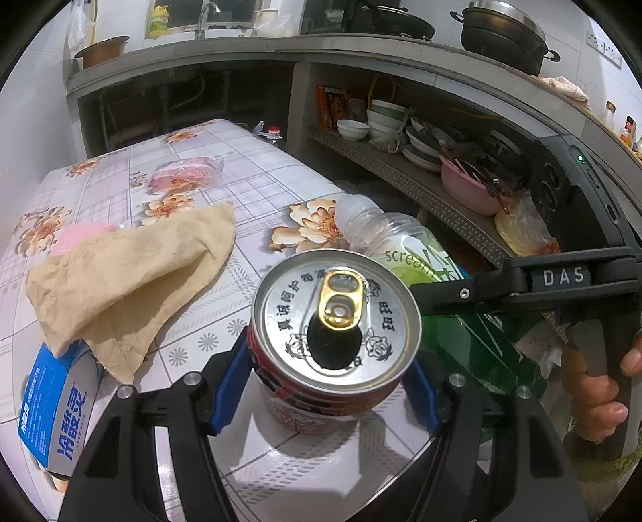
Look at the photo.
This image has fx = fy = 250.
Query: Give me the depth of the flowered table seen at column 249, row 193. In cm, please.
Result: 29.0
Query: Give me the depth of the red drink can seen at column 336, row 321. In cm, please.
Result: 7.4
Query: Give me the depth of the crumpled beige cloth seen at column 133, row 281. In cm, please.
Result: 11.9
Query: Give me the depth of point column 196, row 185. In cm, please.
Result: 29.4
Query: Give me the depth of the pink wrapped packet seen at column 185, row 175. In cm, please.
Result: 28.3
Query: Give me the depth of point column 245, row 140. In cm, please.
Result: 42.9
